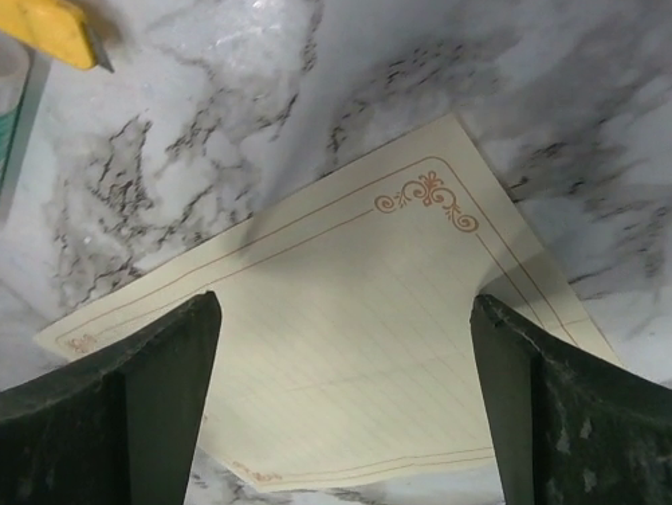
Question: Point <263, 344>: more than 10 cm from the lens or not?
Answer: yes

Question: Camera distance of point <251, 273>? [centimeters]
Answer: Estimated at 16.7 cm.

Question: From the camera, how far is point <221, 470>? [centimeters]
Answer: 30.3 cm, roughly.

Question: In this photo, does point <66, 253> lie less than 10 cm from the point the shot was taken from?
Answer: no

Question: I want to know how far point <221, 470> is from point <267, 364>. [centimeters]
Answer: They're about 13.2 cm apart.

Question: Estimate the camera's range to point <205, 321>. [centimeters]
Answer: Close to 14.1 cm.

